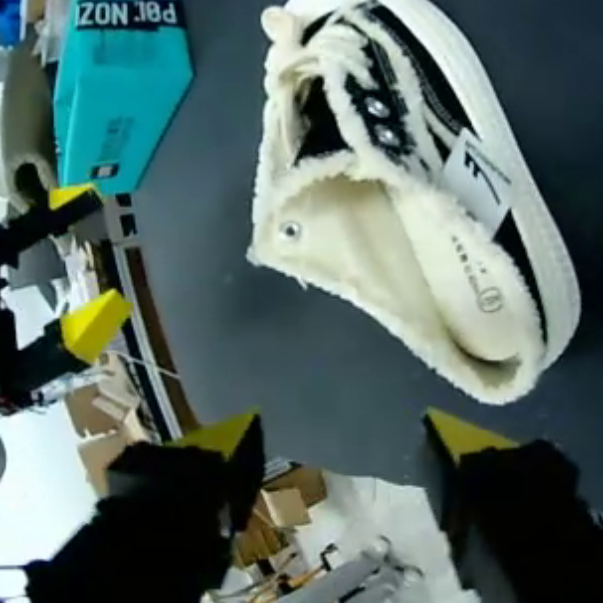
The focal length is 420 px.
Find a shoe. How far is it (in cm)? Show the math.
Position in the image: (408, 225)
Opposite edges: (255, 263), (516, 145)
Size in the image = sqrt((516 - 255)**2 + (263 - 145)**2) = 286 px
Real size ~ 14.2 cm
Depth = focal length * real size / size in the image = 420 * 14.2 / 286 = 20.9 cm
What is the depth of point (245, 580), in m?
2.57
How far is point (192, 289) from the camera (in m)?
0.57
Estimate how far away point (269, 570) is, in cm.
259.2
